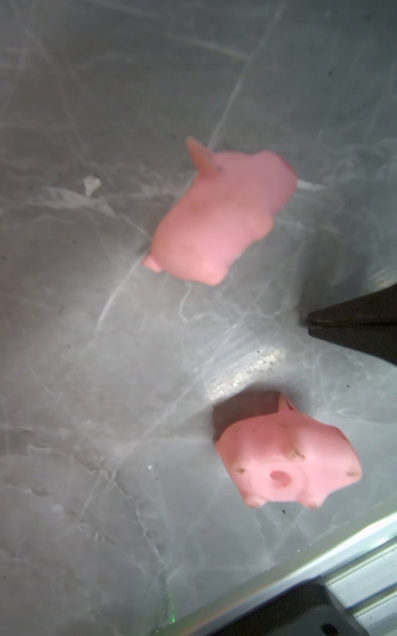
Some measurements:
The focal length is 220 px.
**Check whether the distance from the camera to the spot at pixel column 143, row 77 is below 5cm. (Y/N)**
N

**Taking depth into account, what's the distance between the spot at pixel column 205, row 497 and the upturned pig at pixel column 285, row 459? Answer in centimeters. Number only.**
5.8

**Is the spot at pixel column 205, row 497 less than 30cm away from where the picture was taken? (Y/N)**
Y

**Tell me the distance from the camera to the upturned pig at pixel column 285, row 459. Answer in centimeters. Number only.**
7.8

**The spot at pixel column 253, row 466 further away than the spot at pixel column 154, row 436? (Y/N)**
N

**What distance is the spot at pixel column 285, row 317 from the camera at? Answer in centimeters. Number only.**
9.7

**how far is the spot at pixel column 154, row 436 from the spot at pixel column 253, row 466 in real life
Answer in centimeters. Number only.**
4.5

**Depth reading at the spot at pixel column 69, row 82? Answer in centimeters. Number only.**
8.2

